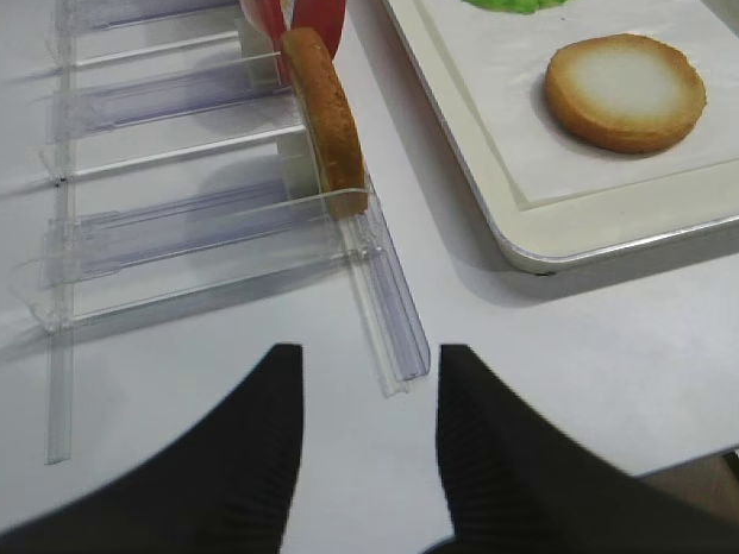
Q: The point at <488, 458> is how far from the camera?
A: about 8.2 centimeters
Q: I need to know which is nearer the camera, the point at <508, 24> or the point at <412, 258>.
A: the point at <412, 258>
Q: Straight-line distance, the point at <44, 445> to the point at <508, 24>?
A: about 39.4 centimeters
Q: Report the depth value at the point at <239, 138>.
A: about 37.5 centimeters
